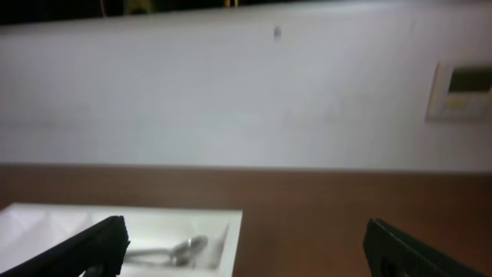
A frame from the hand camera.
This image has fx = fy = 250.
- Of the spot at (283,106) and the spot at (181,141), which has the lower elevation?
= spot at (181,141)
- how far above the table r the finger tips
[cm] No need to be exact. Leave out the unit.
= 24
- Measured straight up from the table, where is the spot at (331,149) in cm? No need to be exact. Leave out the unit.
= 6
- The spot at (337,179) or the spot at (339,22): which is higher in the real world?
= spot at (339,22)
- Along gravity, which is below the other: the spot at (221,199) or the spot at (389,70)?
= spot at (221,199)
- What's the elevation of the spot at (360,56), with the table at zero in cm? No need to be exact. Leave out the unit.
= 28
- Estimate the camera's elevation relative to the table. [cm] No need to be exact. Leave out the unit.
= 31
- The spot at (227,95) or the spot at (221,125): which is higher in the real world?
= spot at (227,95)
